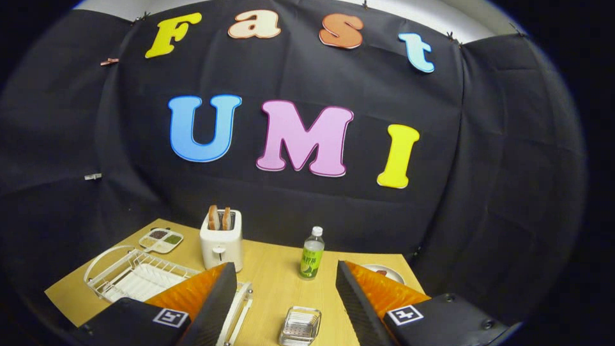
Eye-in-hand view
Looking at this photo, what's the depth of the basket at <300, 327>? Tell me briefly.
=> Close to 341 millimeters.
what depth is the point at <464, 182> at
Tell me briefly.
=> 794 millimeters, roughly.
How far back from the lens is the point at <185, 55>? Tell me briefly.
=> Roughly 677 millimeters.
In this picture, how far from the camera is the wooden bench at <271, 290>? Tell me briefly.
=> The wooden bench at <271, 290> sits about 499 millimeters away.
Give me the direct distance from the basket at <300, 327> to the table at <271, 265>. Tell me briefly.
=> I get 311 millimeters.
Which is the more distant of the point at <242, 299> and the table at <271, 265>? Tell me briefly.
=> The table at <271, 265>, by depth.
